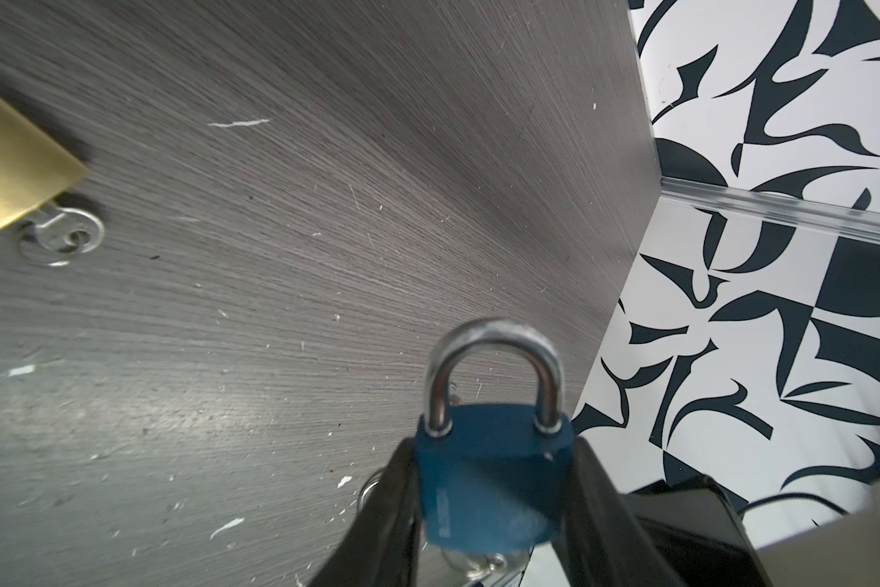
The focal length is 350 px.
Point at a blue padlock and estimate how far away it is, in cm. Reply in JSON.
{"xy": [493, 455], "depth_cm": 7.9}
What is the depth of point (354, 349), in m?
0.241
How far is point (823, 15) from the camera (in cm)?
37.3
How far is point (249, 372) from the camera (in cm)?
19.1
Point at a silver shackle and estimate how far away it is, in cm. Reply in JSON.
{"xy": [478, 335], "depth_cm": 7.3}
